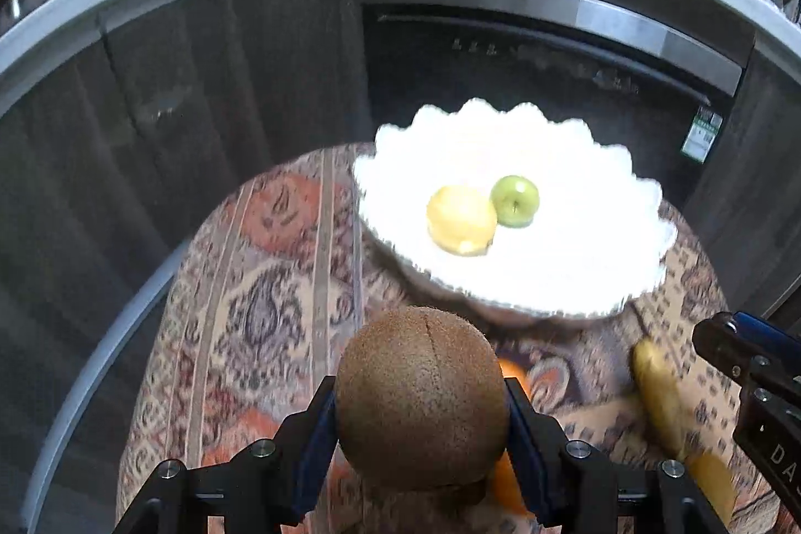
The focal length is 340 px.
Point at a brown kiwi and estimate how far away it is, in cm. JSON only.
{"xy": [422, 417], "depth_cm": 8.5}
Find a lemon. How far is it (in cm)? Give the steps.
Position in the image: (462, 217)
Edges: (427, 220), (497, 220)
Span in pixels = 497 - 427 = 70 px
Physical span: about 5.7 cm
Depth = focal length * physical span / span in pixels = 340 * 5.7 / 70 = 27.7 cm
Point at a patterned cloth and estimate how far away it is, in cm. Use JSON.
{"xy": [281, 274], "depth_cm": 28.6}
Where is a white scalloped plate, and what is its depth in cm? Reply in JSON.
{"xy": [594, 247], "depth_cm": 29.3}
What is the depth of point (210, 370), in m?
0.231
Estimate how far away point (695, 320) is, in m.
0.251
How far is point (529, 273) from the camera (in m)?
0.279
